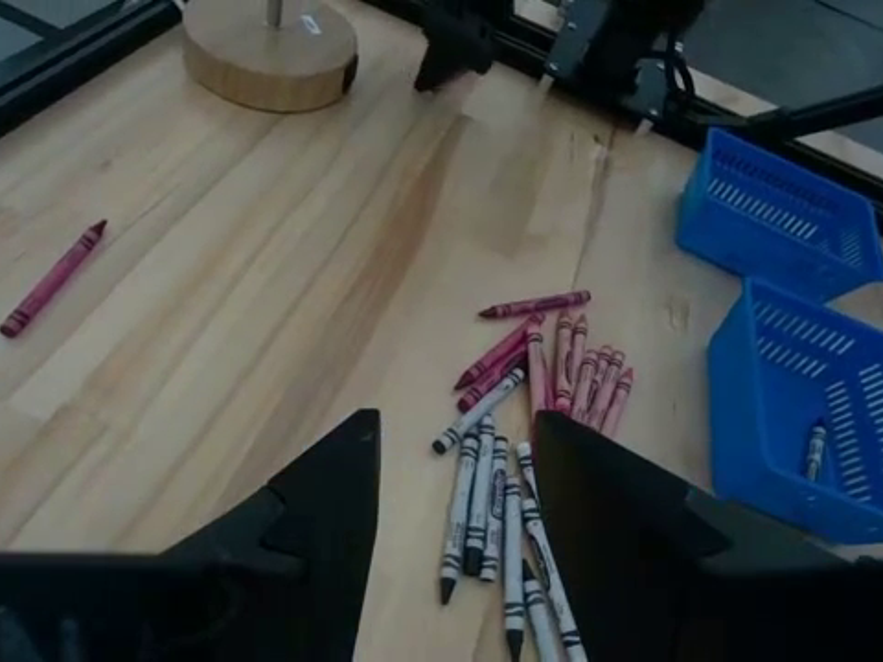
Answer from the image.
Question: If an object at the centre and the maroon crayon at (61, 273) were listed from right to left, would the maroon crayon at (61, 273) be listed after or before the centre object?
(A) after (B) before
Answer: A

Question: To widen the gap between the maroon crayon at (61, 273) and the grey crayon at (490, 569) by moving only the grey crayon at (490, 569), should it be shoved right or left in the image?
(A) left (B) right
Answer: B

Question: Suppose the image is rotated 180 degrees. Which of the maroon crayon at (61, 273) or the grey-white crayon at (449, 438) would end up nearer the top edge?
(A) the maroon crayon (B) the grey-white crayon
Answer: B

